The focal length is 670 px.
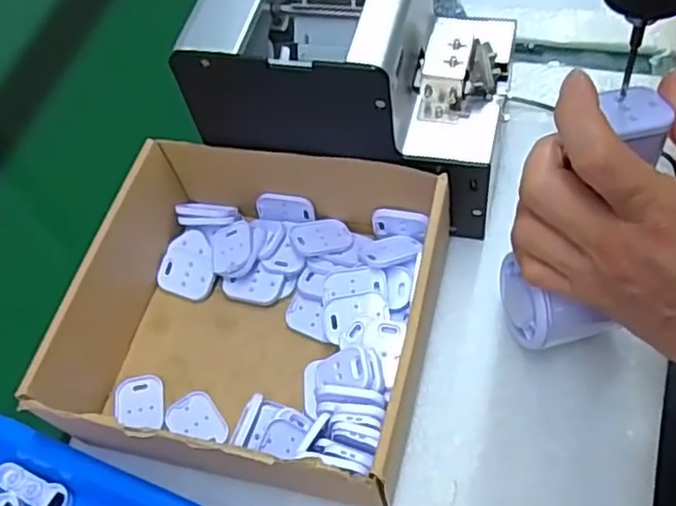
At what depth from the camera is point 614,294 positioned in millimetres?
310

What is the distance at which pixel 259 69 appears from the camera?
0.379 meters

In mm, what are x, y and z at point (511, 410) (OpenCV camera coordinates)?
(100, 91, 380)

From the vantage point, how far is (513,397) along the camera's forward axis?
1.261 ft

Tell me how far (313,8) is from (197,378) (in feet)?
0.773

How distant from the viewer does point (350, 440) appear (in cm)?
34.3

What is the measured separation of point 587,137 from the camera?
280 mm

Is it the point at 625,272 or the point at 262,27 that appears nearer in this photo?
the point at 625,272

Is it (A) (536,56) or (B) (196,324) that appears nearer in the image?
(B) (196,324)

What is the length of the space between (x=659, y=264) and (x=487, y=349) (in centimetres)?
13.8

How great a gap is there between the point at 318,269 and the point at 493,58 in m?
0.172

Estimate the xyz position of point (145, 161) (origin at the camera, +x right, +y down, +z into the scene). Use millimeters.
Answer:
(-120, -56, 430)

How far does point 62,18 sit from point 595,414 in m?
0.576

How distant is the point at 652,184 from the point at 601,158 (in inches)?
0.94

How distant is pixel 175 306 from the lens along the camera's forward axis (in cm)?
44.3

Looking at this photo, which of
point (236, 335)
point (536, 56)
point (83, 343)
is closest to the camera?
point (83, 343)

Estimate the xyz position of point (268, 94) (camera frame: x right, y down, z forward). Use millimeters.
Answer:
(-39, -89, 391)

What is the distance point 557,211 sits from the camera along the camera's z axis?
1.009 ft

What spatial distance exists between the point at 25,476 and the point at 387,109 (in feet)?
0.974

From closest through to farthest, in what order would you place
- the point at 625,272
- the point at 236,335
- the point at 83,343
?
1. the point at 625,272
2. the point at 83,343
3. the point at 236,335

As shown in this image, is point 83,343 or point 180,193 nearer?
point 83,343

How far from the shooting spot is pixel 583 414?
1.218ft

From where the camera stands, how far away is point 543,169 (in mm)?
311
